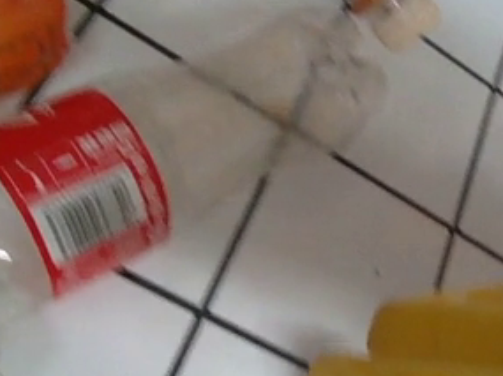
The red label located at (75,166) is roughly 43 millimeters across.
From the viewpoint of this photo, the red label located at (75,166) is 214 millimeters away.
